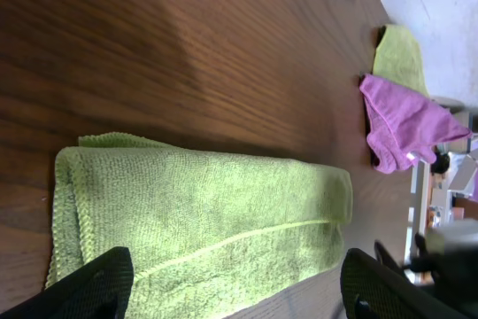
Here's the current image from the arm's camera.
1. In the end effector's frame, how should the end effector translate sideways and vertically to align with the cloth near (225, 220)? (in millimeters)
left: 5; down: 50
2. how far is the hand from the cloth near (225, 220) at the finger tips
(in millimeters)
99
